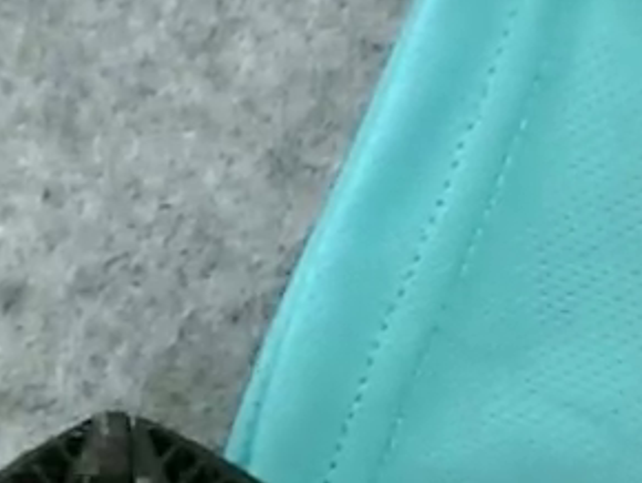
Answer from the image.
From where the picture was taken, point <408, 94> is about one hundred twenty-one millimetres away.
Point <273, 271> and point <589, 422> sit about forty-four millimetres from each other.
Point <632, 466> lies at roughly one hundred thirty-four millimetres from the camera.
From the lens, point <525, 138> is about one hundred twenty-seven millimetres away.
